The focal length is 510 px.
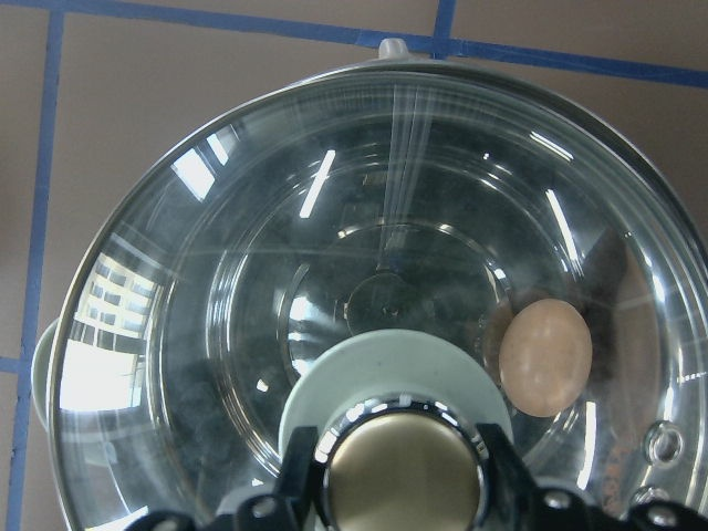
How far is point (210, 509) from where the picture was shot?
214mm

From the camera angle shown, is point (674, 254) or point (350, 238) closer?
point (674, 254)

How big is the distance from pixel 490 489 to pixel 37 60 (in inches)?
14.19

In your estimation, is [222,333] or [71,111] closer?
[222,333]

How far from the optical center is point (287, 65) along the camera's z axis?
316 mm

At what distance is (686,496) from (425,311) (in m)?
0.142

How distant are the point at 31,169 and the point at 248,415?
218 millimetres

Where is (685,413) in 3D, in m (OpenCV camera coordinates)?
(0.118, 0.055, 0.185)

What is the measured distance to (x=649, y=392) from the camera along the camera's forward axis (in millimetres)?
202

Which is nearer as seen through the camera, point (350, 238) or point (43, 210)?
point (350, 238)

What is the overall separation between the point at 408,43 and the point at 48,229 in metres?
0.259

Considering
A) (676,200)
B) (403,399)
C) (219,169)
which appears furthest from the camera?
(219,169)

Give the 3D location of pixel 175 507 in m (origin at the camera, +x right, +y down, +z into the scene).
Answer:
(-0.074, 0.098, 0.204)

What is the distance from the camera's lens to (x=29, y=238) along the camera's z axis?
333 millimetres

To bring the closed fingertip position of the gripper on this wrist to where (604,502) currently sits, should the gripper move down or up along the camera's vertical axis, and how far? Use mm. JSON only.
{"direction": "down", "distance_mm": 40}

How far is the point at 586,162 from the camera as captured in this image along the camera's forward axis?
0.187 m

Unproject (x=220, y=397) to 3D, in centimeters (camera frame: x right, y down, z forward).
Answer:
(-6.9, 6.7, 25.1)

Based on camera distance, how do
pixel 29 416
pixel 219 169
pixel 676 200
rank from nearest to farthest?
pixel 676 200, pixel 219 169, pixel 29 416

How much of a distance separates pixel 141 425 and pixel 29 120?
236mm

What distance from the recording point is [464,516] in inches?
4.95

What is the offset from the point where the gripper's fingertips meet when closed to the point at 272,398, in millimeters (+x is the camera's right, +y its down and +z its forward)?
(-59, 14, 118)

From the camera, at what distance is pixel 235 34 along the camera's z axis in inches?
12.47

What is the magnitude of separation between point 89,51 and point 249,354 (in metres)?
0.221

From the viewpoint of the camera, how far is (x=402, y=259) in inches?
10.92

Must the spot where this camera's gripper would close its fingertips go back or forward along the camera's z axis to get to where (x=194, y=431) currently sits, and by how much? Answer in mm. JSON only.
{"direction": "forward", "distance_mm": 66}

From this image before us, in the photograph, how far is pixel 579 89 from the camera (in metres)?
0.308

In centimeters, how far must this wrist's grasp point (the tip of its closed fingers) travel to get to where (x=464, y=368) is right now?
3.6
